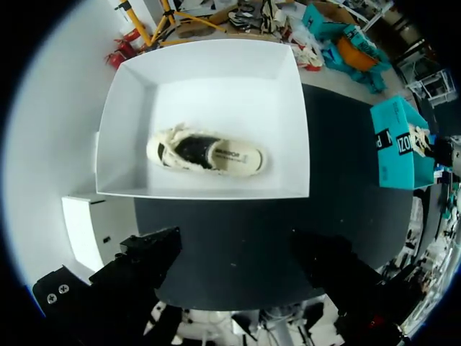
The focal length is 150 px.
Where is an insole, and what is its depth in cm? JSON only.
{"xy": [234, 156], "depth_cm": 31.3}
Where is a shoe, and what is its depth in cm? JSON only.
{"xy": [176, 148], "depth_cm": 27.7}
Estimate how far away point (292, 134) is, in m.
0.26
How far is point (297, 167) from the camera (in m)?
0.24
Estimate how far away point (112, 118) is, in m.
0.23
